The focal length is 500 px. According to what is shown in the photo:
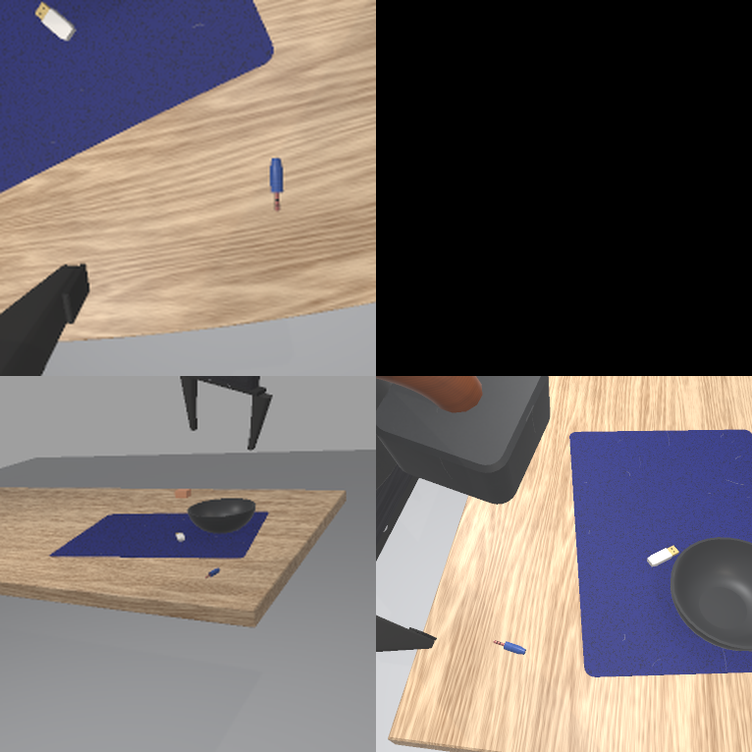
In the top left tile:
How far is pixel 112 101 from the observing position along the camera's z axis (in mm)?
393

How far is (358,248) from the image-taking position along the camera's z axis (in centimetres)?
34.6

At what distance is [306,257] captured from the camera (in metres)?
0.360

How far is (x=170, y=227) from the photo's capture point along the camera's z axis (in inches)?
15.46

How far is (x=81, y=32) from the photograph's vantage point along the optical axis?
0.394 metres

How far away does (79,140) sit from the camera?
409 mm

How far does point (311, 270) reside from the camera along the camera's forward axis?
36.0 cm

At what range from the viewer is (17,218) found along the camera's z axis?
444 mm
